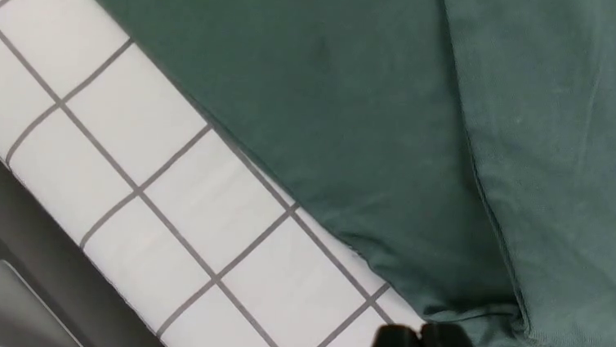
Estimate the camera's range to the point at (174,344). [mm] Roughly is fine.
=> 312 millimetres
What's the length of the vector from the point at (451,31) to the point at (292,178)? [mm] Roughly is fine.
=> 86 millimetres
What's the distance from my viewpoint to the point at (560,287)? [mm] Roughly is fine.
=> 272 millimetres
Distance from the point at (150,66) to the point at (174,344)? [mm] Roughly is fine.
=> 115 millimetres
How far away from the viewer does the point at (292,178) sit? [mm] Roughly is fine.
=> 302 millimetres
